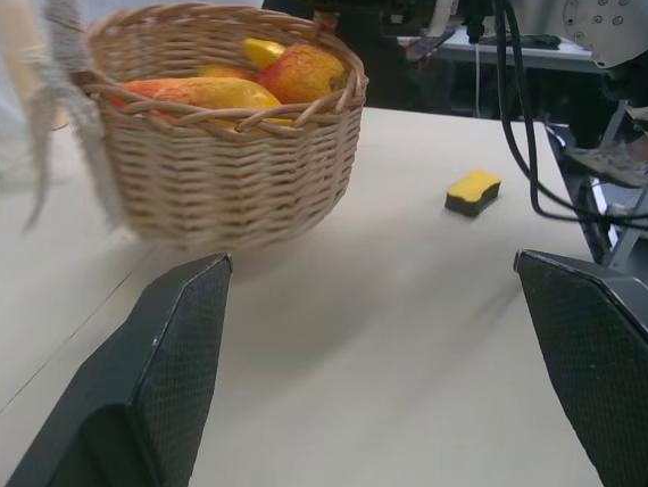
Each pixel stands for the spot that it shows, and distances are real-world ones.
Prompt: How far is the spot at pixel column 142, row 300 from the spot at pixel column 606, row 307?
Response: 7.5 cm

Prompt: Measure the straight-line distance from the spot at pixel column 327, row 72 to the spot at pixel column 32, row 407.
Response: 29.8 cm

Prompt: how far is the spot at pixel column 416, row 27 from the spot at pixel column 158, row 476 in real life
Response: 30.9 cm

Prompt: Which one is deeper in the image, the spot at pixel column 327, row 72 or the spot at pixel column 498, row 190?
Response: The spot at pixel column 498, row 190

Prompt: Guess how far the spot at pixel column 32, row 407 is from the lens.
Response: 28.6 cm

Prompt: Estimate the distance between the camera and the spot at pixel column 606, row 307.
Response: 7.1 cm

